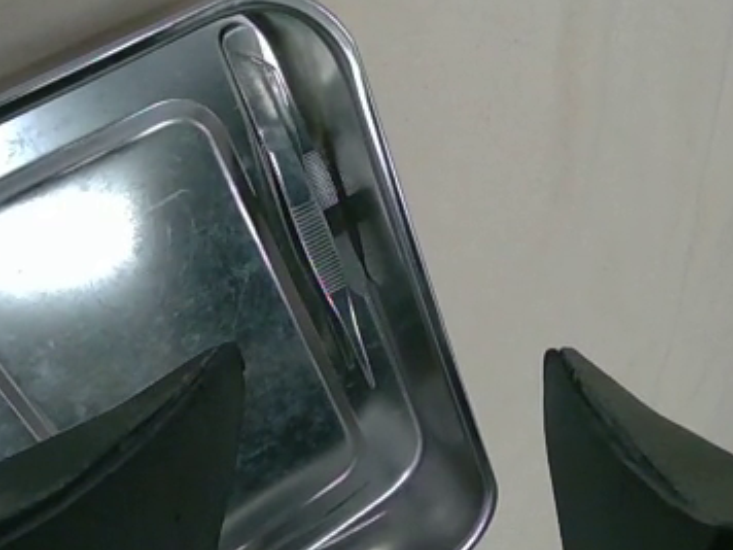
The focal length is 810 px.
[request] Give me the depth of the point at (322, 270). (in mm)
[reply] about 286 mm
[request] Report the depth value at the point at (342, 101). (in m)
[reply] about 0.226 m
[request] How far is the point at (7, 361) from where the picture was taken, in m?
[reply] about 0.248 m
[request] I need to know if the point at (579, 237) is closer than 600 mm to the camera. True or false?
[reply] true
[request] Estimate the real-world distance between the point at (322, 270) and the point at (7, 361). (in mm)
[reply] about 103 mm
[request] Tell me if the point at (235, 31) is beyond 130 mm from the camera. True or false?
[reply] true
